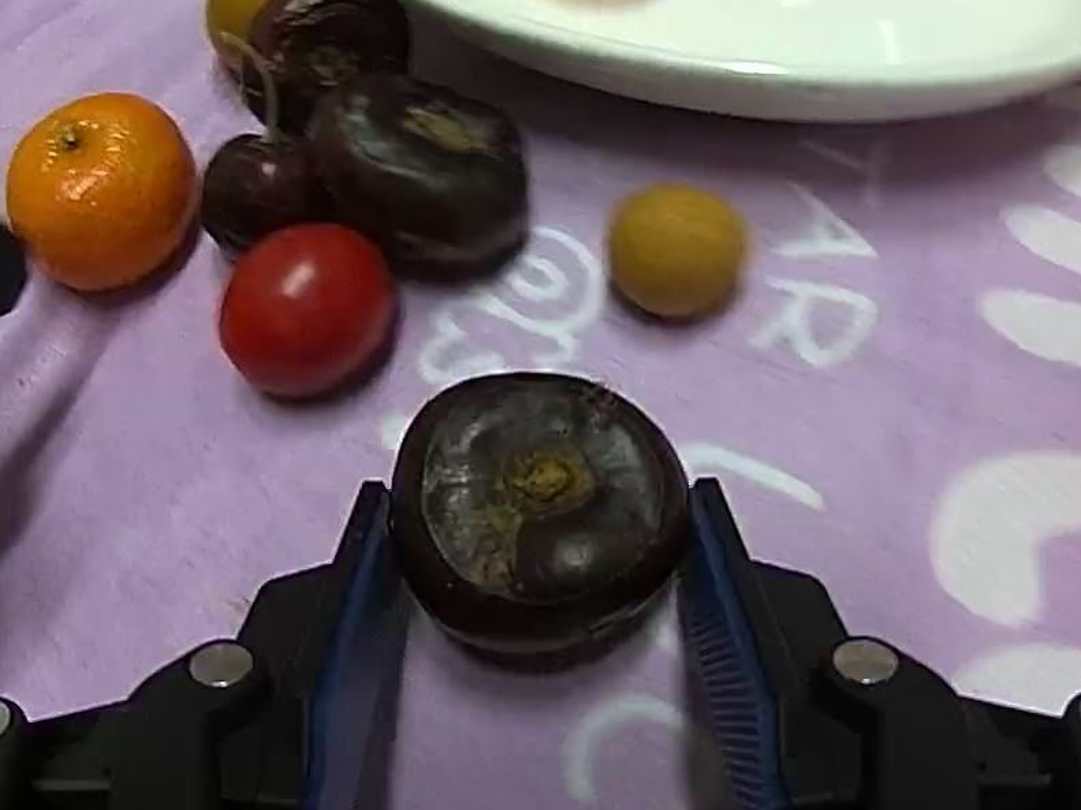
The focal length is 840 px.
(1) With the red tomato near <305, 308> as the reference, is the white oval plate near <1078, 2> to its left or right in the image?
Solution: Right.
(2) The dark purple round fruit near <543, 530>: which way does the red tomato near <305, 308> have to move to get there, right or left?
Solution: Right.
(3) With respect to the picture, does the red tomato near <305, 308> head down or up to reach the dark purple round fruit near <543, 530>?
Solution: Down.
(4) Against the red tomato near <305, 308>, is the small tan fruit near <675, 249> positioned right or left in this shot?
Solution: Right.
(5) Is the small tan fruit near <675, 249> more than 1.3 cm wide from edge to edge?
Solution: Yes.
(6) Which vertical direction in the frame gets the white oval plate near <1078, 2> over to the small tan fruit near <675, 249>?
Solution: Down.
